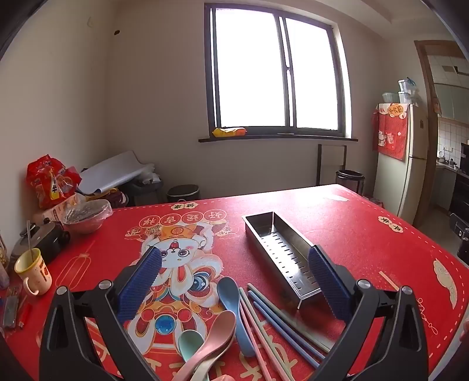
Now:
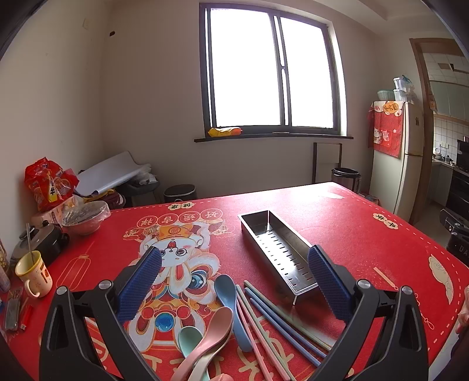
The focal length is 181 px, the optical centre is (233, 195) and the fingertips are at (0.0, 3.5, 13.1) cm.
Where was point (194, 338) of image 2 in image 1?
[195, 342]
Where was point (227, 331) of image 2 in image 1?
[230, 336]
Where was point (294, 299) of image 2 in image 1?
[299, 303]
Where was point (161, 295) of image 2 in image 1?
[162, 297]
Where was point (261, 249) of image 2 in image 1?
[266, 251]
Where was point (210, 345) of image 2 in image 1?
[211, 349]
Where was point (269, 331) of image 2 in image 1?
[273, 336]
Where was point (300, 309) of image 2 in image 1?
[304, 313]
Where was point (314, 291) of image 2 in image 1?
[319, 295]
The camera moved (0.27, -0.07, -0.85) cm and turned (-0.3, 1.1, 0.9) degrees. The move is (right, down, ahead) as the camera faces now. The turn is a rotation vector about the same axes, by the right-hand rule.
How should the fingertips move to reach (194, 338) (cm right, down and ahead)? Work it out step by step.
Same point in image 1: (195, 342)
Lens distortion: too large to triangulate
Depth by eye: about 18.6 cm
Right of the camera: about -5.2 cm
Down from the camera: about 19.6 cm
Offset = (right, down, depth) - fingertips = (-5.2, 19.6, 18.6) - (0.0, 3.5, 13.1) = (-5.2, 16.1, 5.5) cm
Would the fingertips close on that exact spot? no
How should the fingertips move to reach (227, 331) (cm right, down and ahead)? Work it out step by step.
Same point in image 1: (230, 336)
Lens distortion: too large to triangulate
Depth by eye: about 18.8 cm
Right of the camera: about -0.7 cm
Down from the camera: about 17.9 cm
Offset = (right, down, depth) - fingertips = (-0.7, 17.9, 18.8) - (0.0, 3.5, 13.1) = (-0.7, 14.4, 5.7) cm
Would the fingertips close on that exact spot? no
